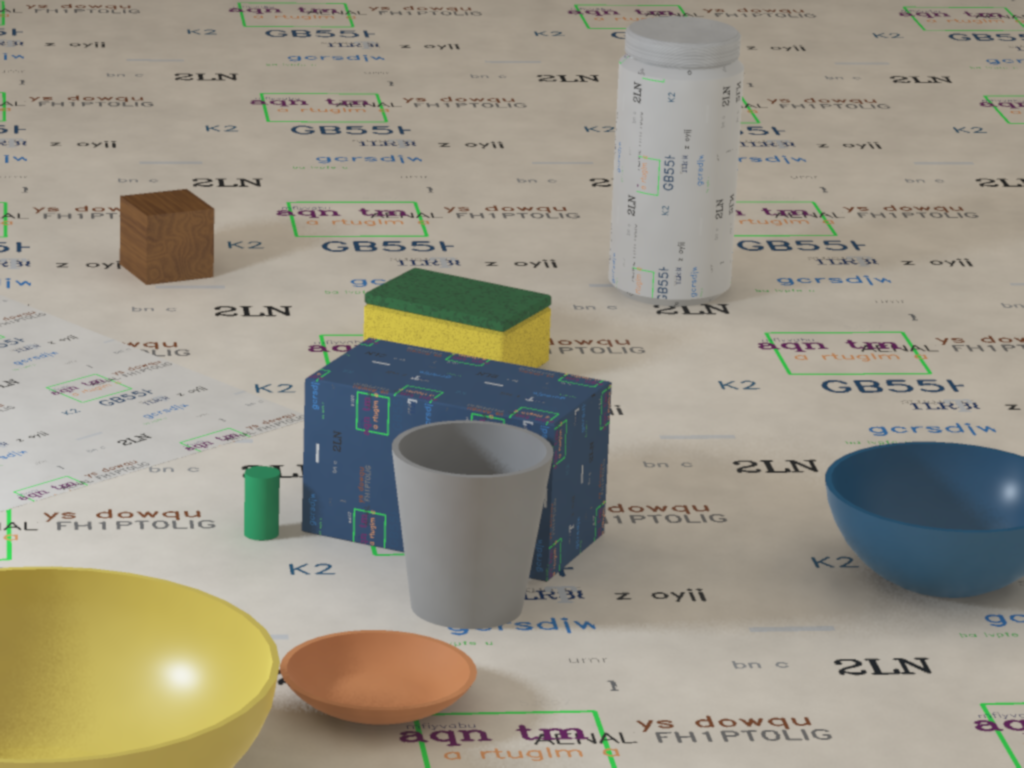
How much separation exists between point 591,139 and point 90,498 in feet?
2.33

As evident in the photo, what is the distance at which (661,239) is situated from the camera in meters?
2.14

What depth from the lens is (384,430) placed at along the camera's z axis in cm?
177.6

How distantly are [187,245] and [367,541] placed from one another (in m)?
0.41

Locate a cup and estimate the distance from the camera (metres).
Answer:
(469,518), 1.684 metres

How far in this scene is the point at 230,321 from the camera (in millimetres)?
2100

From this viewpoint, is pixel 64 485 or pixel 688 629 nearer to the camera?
pixel 688 629

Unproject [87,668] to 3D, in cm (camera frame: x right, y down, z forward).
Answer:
(-17.8, 11.9, 159.7)

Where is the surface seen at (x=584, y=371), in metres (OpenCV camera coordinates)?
(0.039, -0.007, 2.044)

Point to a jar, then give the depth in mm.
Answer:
[676,160], 2119 mm

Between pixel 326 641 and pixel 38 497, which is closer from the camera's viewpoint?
pixel 326 641

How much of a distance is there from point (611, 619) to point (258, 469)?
0.19m

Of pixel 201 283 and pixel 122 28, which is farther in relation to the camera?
pixel 122 28

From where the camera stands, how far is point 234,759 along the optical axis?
148.6cm

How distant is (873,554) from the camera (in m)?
1.75

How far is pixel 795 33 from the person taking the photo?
9.035 ft

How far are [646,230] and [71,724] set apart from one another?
65.2 centimetres

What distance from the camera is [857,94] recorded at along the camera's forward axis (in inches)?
102.42

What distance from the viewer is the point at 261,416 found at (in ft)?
6.43
